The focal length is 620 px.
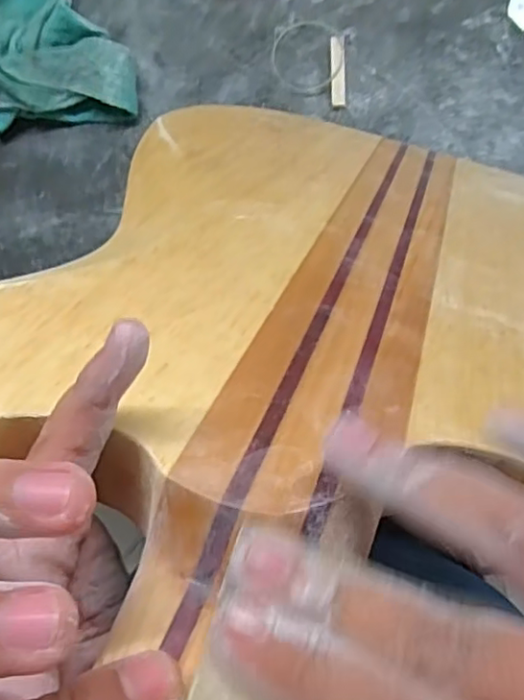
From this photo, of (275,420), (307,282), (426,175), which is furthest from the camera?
(426,175)

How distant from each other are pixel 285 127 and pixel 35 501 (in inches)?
15.22

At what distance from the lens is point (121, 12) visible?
1.630 feet

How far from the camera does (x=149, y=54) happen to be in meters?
0.50

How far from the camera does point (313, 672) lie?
0.12 meters

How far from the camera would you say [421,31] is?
1.616 ft

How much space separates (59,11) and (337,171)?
9.87 inches

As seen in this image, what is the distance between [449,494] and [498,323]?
142mm

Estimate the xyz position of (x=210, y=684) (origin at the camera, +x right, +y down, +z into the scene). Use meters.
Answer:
(-0.011, 0.071, 0.129)

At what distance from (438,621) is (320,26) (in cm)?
47.5

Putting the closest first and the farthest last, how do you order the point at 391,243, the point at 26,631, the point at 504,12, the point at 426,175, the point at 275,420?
1. the point at 26,631
2. the point at 275,420
3. the point at 391,243
4. the point at 426,175
5. the point at 504,12

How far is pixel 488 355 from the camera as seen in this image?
23.7 centimetres

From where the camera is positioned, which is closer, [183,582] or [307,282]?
[183,582]

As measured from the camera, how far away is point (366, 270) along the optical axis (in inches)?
10.93

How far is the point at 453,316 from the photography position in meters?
0.26

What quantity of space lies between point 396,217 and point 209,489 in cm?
22.7

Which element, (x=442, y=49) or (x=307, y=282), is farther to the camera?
(x=442, y=49)

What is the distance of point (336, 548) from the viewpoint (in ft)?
0.52

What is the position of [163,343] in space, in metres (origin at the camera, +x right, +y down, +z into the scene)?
(-0.032, -0.002, 0.205)

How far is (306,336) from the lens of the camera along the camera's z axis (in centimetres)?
22.4

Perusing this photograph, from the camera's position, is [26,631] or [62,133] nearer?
[26,631]

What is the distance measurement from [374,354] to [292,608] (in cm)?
10.8

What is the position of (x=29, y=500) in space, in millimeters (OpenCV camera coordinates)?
(-43, 28, 115)
